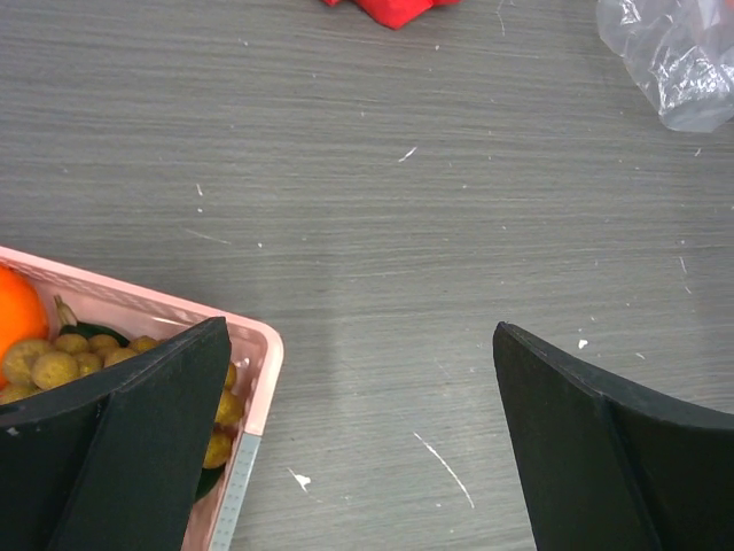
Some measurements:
Please report the distance between the lens and point 273,367. A rough figure will do. Tell me briefly. Around 27 centimeters.
Estimate the camera's range to point 247,425. A rough figure will do. Tell me briefly. Somewhere near 26 centimeters.
Can you tell me which is farther away, point 314,208 or point 705,522? Tell me briefly. Probably point 314,208.
does point 68,441 sit further than 13 centimeters away from the lens
Reply YES or NO. NO
Determine whether point 514,414 is positioned farther from the camera than point 354,489. Reply YES or NO. NO
Can you measure point 514,414 to point 247,425? A rough figure will do. Tell me briefly. Roughly 18 centimeters in a straight line.
